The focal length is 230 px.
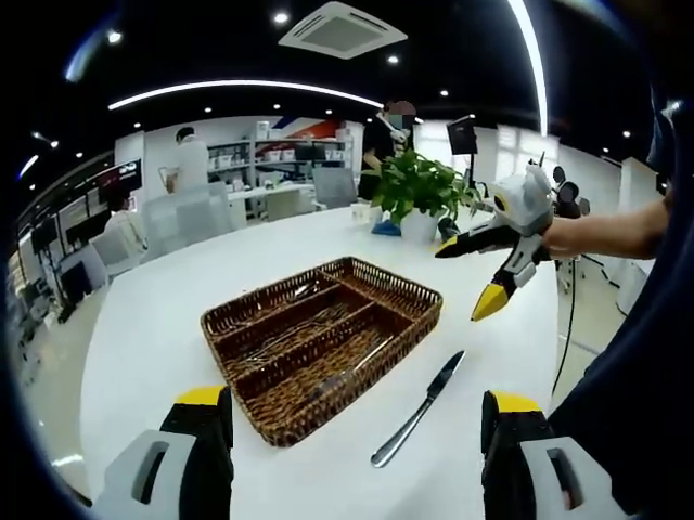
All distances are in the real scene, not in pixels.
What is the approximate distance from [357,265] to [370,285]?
0.183 feet

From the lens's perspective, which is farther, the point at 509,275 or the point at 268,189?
the point at 268,189

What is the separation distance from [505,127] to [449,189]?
4.987m

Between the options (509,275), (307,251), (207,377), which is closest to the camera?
(509,275)

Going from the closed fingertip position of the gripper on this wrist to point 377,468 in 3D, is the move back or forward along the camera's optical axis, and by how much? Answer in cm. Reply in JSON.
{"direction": "forward", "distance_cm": 4.7}

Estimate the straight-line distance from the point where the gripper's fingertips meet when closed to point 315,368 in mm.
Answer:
192

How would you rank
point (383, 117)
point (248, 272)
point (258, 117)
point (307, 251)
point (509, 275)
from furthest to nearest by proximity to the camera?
point (258, 117)
point (383, 117)
point (307, 251)
point (248, 272)
point (509, 275)

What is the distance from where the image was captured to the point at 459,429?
0.210 m

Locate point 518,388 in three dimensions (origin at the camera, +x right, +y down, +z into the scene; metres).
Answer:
(0.234, 0.159, 0.250)

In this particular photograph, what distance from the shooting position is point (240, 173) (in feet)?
11.496

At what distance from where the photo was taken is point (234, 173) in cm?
343.7

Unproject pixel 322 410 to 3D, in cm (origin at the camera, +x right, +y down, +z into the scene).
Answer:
(-3.9, 13.6, 21.2)

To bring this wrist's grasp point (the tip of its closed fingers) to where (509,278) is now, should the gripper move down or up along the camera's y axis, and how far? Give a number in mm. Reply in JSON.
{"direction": "up", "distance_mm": 52}

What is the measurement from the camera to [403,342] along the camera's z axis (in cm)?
30.1

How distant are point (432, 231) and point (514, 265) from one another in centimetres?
57.3

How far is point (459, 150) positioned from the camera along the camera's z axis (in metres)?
1.734

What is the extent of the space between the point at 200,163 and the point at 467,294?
7.200 ft

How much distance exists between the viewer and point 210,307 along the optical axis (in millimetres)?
409

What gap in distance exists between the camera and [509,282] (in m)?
0.218

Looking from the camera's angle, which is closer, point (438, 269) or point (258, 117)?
point (438, 269)

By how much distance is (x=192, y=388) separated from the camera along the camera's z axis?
23.4 cm

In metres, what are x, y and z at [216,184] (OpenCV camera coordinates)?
(-0.663, -0.443, 0.838)

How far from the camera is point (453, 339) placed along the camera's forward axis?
354 millimetres

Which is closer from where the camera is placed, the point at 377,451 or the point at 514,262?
the point at 377,451

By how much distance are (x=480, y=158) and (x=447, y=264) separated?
4909 millimetres

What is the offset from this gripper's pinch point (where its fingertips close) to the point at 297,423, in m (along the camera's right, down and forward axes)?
(-0.058, 0.088, 0.062)

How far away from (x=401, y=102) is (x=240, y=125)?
3.765 metres
